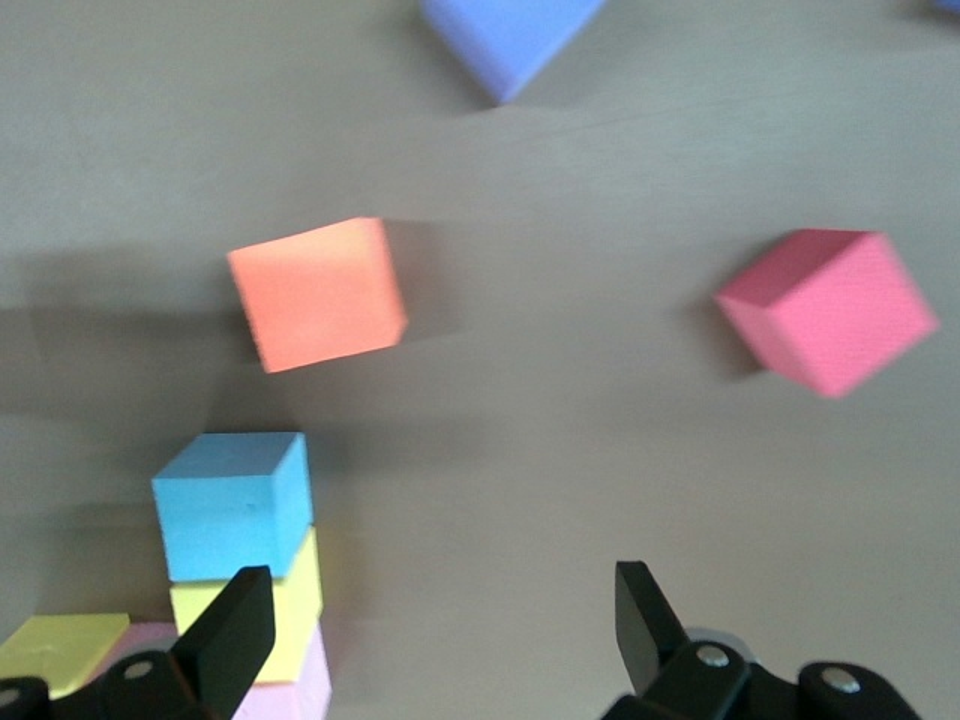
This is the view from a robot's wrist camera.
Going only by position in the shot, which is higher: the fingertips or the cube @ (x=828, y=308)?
the cube @ (x=828, y=308)
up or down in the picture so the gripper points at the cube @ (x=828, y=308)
up
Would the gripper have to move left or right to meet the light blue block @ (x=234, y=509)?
left
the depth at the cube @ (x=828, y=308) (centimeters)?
28.1 centimetres
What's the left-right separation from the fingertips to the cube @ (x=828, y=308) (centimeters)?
right by 18.0 centimetres
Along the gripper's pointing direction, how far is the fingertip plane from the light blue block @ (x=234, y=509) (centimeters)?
12.7 centimetres
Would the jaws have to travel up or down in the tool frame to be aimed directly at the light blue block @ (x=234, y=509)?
down
